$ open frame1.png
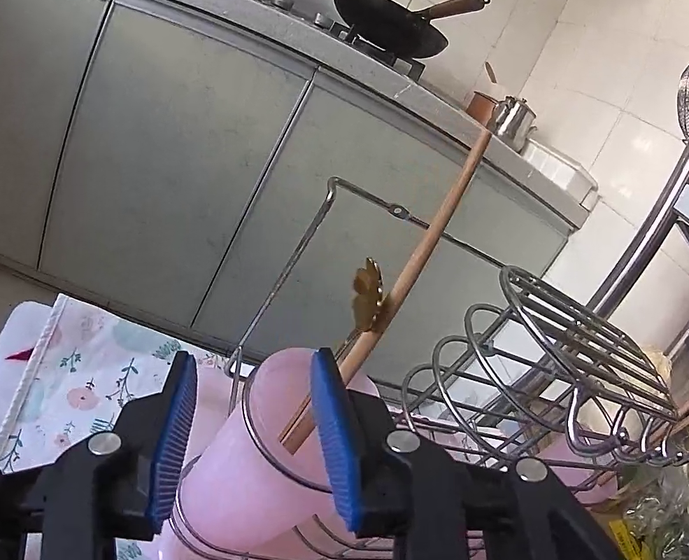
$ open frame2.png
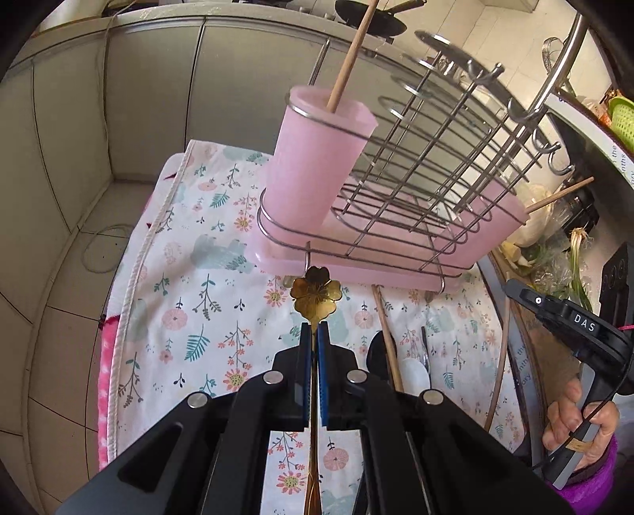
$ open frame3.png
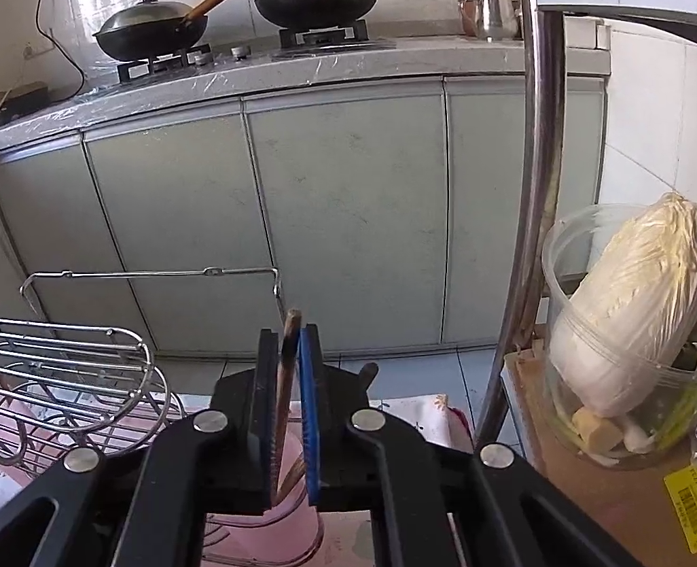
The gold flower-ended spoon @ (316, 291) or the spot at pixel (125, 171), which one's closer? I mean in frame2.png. The gold flower-ended spoon @ (316, 291)
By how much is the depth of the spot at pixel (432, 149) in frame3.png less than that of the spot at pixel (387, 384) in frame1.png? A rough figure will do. 429 mm
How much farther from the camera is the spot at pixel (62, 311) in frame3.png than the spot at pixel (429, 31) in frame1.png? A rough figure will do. 211 mm
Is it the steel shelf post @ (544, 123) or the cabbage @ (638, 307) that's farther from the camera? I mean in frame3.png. The steel shelf post
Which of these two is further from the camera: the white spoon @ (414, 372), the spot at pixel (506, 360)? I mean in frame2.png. The spot at pixel (506, 360)
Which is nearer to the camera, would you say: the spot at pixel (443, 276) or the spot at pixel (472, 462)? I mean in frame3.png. The spot at pixel (472, 462)
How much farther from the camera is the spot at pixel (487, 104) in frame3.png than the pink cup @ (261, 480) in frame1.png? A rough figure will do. 590 mm
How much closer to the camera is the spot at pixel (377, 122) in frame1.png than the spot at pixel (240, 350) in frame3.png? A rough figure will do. 331 mm
